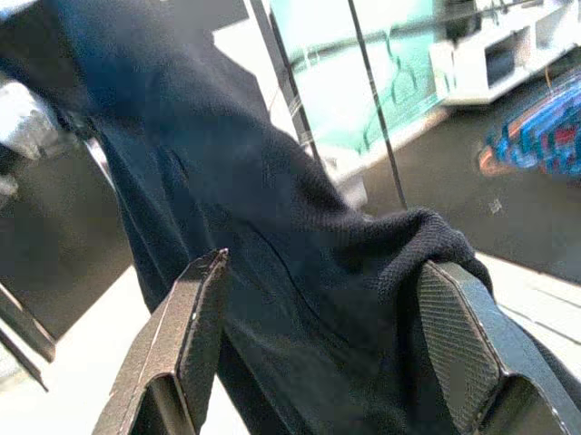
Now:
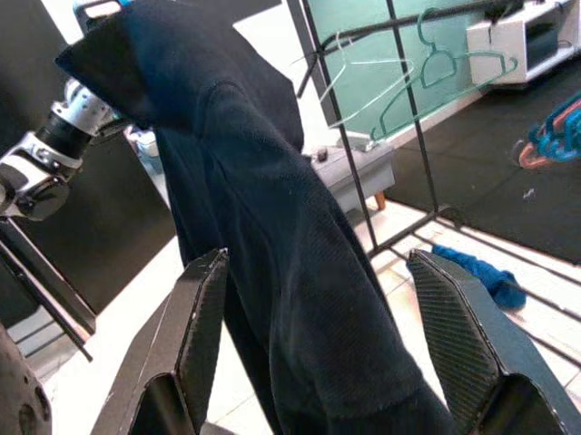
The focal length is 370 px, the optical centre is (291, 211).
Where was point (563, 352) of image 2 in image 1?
hidden
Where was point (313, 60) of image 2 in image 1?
[283, 77]
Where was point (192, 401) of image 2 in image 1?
on the gripper
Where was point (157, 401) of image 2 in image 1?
on the gripper
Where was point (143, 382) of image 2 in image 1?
on the gripper
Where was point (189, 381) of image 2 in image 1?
on the gripper
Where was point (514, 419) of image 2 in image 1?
on the gripper
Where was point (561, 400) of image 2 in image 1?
on the gripper
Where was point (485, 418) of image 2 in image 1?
on the gripper
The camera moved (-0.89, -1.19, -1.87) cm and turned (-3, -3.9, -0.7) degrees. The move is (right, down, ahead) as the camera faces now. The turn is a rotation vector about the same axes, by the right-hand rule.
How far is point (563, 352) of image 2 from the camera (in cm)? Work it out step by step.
In image 1: hidden, so can't triangulate
Depth by eye ≈ 86.5 cm
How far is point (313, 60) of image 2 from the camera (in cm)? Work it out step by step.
In image 1: (283, 77)
Lens distortion: small
Corrected for the turn = (283, 77) rotated by (3, 3.9, 0.7) degrees = (310, 55)
Parallax in y = 55 − 60 = -5 px, too small to triangulate
Depth by eye ≈ 83.6 cm
